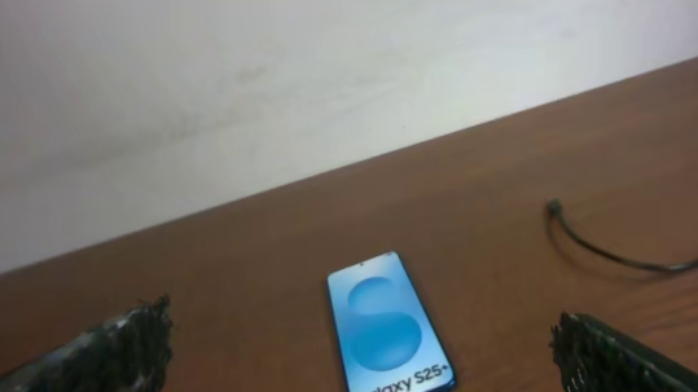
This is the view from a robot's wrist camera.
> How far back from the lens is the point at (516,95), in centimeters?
~62.5 centimeters
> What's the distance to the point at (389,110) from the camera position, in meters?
~0.614 meters
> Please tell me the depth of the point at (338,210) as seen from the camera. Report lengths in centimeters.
~53.8 centimeters
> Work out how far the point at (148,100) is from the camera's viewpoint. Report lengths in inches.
~22.5 inches
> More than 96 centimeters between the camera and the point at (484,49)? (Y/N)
N
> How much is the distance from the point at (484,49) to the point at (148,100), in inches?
~18.6 inches
